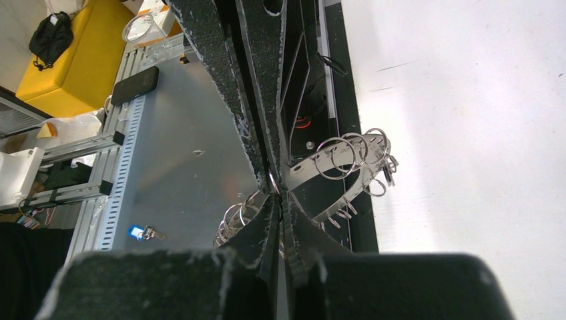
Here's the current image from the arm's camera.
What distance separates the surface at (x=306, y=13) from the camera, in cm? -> 14.4
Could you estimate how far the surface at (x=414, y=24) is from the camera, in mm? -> 508
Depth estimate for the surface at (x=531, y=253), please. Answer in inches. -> 12.9
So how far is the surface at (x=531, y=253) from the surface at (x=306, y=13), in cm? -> 37.5
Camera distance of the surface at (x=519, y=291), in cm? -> 31.9
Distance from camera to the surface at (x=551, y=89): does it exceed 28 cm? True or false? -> true
